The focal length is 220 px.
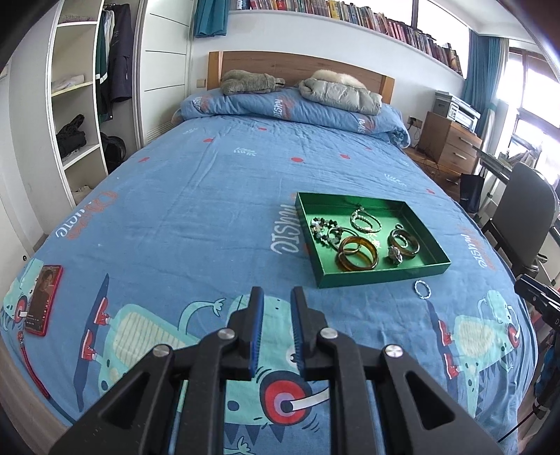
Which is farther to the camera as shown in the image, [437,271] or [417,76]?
[417,76]

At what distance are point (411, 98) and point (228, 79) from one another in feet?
5.21

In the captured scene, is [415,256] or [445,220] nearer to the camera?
[415,256]

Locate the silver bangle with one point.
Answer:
[422,289]

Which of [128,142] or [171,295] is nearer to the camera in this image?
[171,295]

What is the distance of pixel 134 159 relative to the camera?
0.66 metres

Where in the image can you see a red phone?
[43,300]

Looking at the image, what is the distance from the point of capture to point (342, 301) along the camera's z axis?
0.978 feet

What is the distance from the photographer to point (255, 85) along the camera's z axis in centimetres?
109.9

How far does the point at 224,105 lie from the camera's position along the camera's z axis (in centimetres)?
113.1

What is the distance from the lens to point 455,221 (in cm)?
54.6

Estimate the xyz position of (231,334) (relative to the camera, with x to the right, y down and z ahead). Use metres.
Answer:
(-0.018, 0.038, 0.076)

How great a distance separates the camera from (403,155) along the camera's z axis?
1.10 metres

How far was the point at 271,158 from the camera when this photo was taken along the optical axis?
0.67 metres

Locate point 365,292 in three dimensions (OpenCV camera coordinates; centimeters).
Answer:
(13.9, 8.9, 31.0)

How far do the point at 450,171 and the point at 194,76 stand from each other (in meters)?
2.43

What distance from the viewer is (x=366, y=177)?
666mm

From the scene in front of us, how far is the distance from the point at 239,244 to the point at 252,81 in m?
1.23

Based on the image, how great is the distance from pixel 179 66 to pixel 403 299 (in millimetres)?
2024
